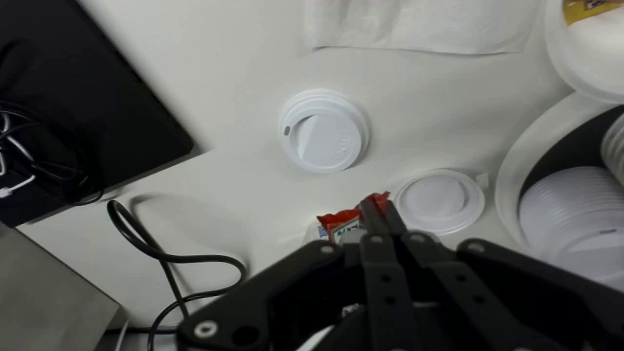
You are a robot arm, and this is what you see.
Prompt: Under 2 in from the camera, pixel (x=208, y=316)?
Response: Nope

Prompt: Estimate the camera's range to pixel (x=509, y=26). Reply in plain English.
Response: The scene depth at pixel (x=509, y=26) is 10.6 in.

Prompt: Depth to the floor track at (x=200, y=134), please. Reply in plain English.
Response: I can't answer that: there isn't a floor track in the photo.

